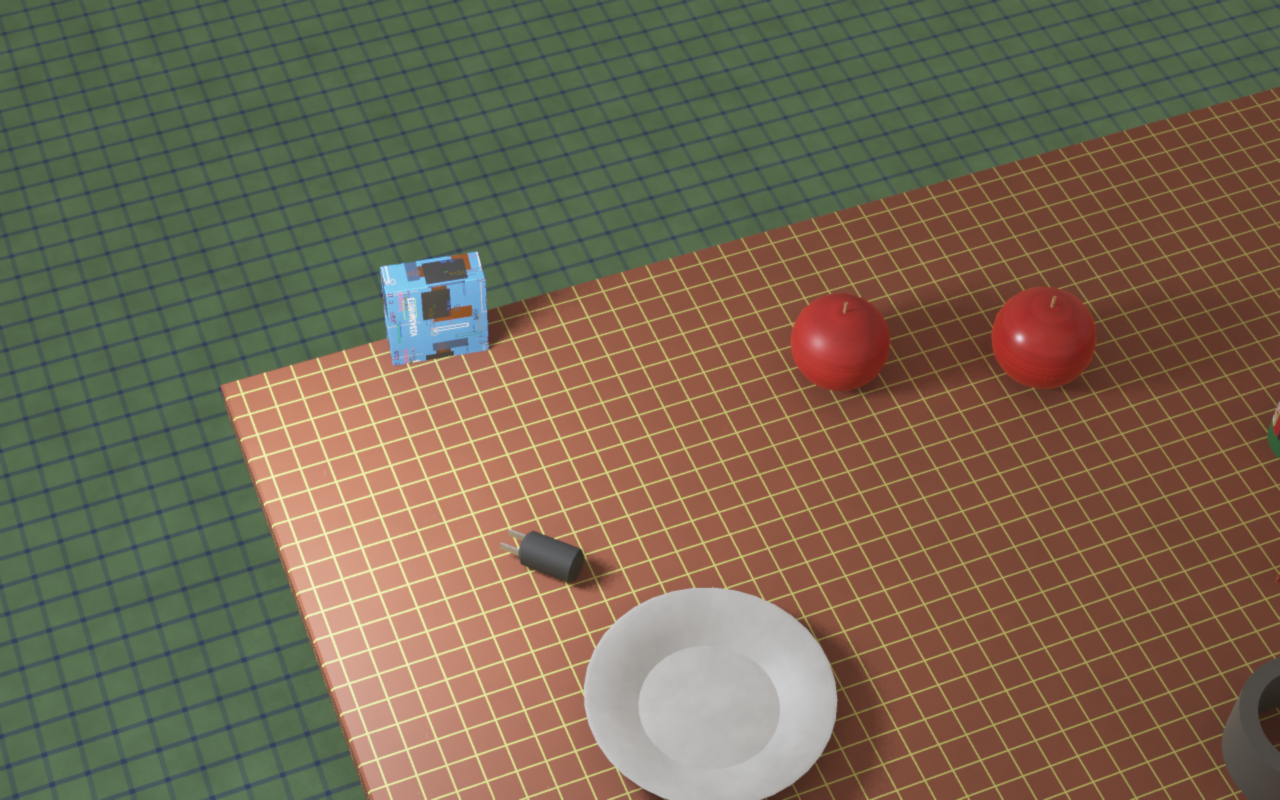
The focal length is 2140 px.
farther from lens, the spot at (440, 537) or the spot at (1268, 178): the spot at (1268, 178)
Euclidean distance the spot at (1258, 745) to the spot at (1268, 178): 0.58 meters
the plug at pixel (547, 555) camera distance: 1.48 meters
the box at pixel (435, 308) distance from the plate at pixel (710, 696): 0.36 meters
the plate at pixel (710, 696) camera distance: 1.44 meters
depth to the box at pixel (435, 308): 1.58 meters
lens-to-spot at (1011, 564) distance: 1.52 meters
